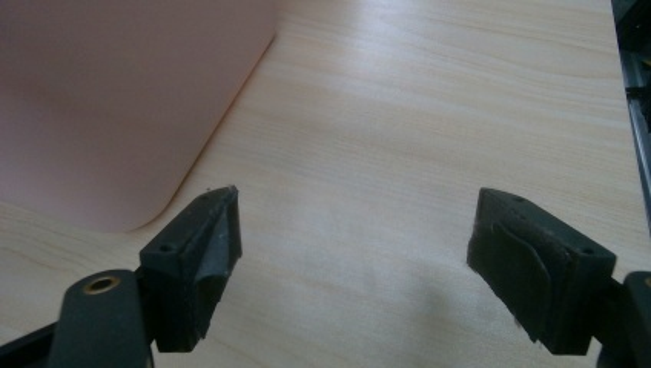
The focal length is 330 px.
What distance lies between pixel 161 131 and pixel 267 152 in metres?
0.046

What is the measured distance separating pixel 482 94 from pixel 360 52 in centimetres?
6.7

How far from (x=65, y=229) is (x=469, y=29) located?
0.224 meters

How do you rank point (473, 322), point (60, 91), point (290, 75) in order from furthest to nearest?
point (290, 75), point (473, 322), point (60, 91)

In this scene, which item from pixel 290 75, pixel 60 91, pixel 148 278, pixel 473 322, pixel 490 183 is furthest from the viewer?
pixel 290 75

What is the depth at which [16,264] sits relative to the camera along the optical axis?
5.28 inches

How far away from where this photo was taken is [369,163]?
150 mm

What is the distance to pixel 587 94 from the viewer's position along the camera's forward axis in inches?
6.47

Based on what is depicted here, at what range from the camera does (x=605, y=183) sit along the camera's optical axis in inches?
5.58

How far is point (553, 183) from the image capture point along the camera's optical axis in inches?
5.61

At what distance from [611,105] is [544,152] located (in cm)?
4.8

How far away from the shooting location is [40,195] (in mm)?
111

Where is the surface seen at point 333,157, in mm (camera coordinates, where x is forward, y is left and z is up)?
(152, -4, 12)

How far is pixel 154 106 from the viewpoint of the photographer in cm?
11.8

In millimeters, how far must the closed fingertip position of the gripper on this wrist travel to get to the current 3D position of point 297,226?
34

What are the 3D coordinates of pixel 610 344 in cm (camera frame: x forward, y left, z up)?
(6.3, -5.4, -3.0)

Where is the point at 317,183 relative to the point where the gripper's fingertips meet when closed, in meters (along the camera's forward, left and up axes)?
(0.034, 0.012, 0.007)

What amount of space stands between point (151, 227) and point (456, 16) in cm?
19.6

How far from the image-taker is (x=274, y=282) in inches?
5.00

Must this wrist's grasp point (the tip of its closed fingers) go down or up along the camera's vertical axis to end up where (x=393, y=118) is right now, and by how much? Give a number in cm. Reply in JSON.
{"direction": "up", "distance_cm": 3.8}

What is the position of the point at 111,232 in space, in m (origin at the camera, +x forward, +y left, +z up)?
(0.137, 0.088, -0.020)

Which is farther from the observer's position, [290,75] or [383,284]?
[290,75]

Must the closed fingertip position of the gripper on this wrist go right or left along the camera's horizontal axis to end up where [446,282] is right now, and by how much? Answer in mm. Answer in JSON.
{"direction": "right", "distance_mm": 37}

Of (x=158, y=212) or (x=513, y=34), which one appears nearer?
(x=158, y=212)

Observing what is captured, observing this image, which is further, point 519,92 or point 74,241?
point 519,92

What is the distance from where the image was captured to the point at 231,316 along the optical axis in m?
0.122

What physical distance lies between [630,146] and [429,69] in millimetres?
97
